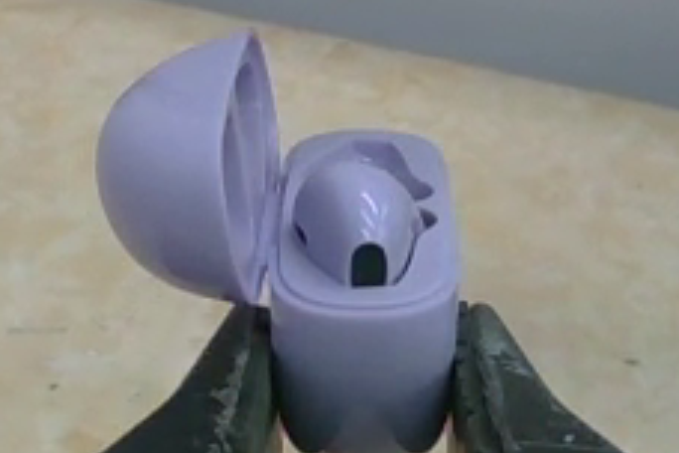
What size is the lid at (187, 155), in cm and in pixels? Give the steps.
Actual size: about 2.7 cm
Endpoints: (187, 52), (187, 290)
Size in the image = 290 - 52 = 238 px
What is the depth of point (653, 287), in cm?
57.2
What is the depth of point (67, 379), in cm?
47.5
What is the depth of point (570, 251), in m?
0.59
